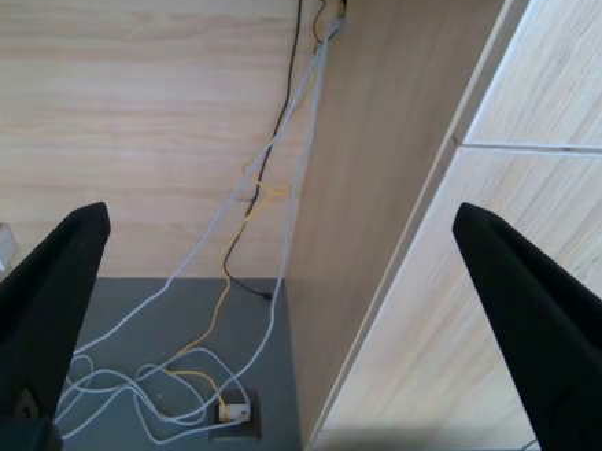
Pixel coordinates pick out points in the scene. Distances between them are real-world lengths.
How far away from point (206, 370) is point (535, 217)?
2.732 ft

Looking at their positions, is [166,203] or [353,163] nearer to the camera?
[353,163]

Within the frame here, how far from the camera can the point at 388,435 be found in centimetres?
83.6

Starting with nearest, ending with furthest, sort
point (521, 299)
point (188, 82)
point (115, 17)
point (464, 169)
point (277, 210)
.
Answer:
1. point (521, 299)
2. point (464, 169)
3. point (115, 17)
4. point (188, 82)
5. point (277, 210)

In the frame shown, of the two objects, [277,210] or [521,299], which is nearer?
[521,299]

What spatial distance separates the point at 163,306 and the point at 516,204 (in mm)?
933

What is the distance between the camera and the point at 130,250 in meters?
1.13

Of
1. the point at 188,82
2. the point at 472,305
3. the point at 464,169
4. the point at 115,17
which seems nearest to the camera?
the point at 464,169

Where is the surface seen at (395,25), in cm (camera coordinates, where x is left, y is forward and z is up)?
(-10.4, 53.4, 22.2)

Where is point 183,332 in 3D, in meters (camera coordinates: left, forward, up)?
(0.292, 1.110, -0.268)

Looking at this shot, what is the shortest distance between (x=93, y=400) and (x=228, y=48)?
2.624ft

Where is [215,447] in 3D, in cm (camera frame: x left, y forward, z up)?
(18.2, 96.0, -47.7)

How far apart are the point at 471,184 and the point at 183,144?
665 millimetres

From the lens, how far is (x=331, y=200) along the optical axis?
785 millimetres

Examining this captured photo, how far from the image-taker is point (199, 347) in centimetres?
109.0

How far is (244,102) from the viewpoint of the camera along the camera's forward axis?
87.9 cm

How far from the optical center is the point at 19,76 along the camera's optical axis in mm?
796

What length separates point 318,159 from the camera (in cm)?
87.5

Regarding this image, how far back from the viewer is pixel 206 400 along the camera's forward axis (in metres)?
1.01

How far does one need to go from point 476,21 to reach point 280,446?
89.9 cm

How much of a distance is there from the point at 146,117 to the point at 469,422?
31.57 inches

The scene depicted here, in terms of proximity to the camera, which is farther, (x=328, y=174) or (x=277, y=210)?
(x=277, y=210)

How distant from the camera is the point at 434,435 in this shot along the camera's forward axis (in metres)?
0.84
